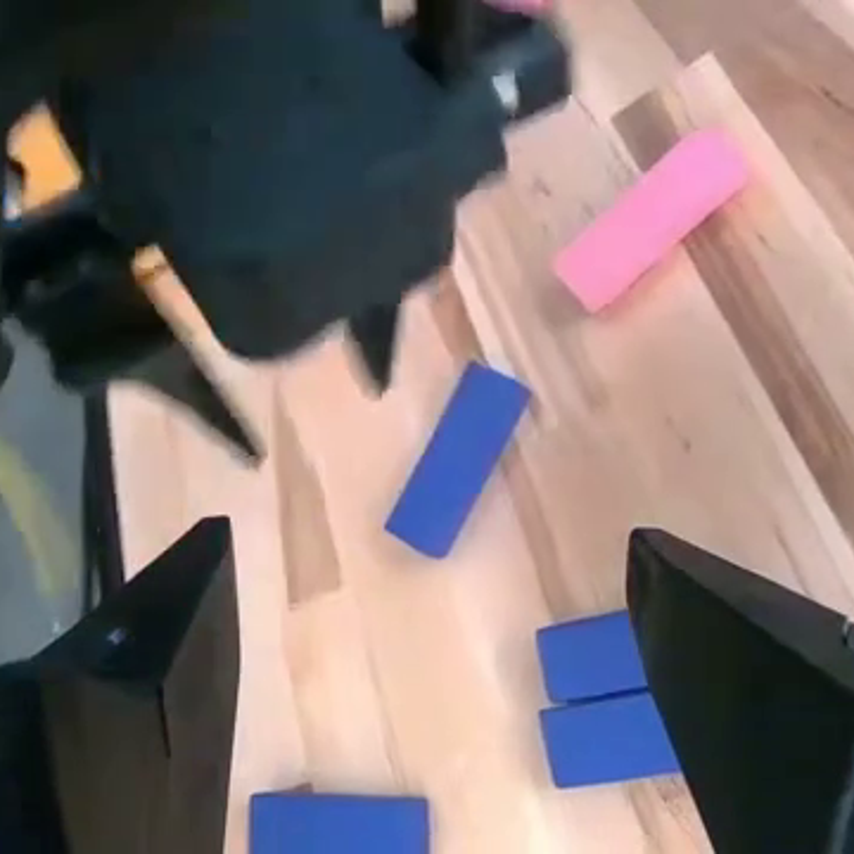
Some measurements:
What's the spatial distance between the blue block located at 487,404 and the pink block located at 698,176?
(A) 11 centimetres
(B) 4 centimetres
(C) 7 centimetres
(A) 11 centimetres
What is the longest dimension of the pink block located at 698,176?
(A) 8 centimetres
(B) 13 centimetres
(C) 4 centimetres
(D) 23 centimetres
(A) 8 centimetres
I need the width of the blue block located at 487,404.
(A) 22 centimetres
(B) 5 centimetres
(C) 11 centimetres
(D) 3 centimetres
(D) 3 centimetres
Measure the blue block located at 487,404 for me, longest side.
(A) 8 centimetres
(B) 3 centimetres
(A) 8 centimetres
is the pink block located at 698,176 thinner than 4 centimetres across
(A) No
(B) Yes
(B) Yes
